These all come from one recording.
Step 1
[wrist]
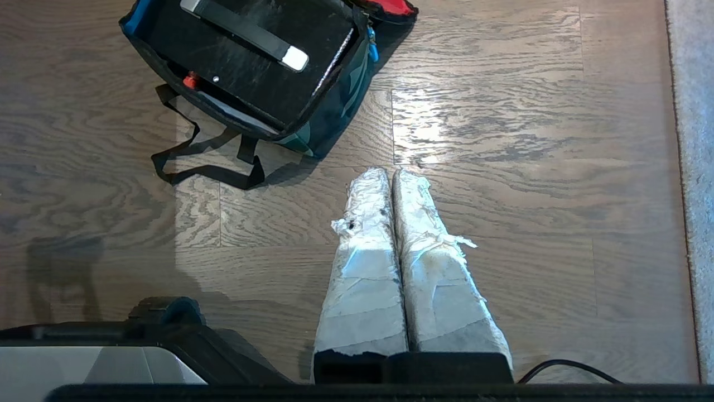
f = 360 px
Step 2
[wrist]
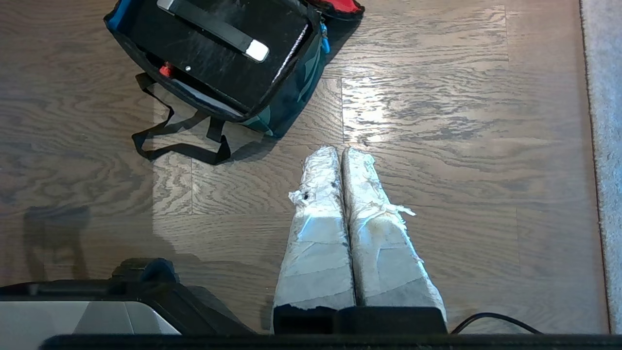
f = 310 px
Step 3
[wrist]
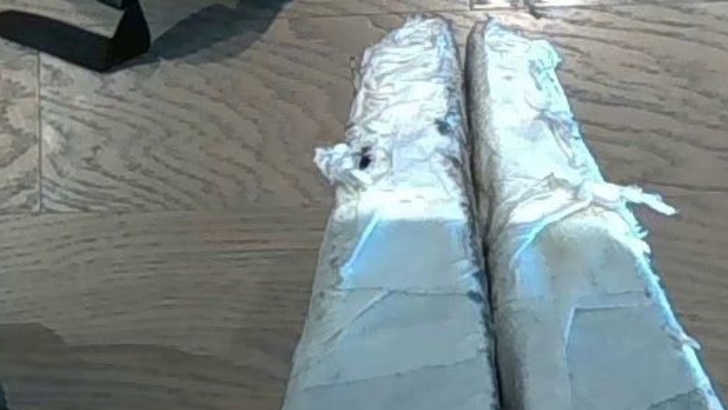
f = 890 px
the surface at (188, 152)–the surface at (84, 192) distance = 7.8 cm
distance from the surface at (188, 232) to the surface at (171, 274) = 3.0 cm
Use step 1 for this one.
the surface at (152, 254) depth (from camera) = 63.1 cm
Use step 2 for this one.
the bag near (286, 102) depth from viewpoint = 53.3 cm
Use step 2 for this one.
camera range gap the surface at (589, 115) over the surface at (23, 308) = 20.9 cm
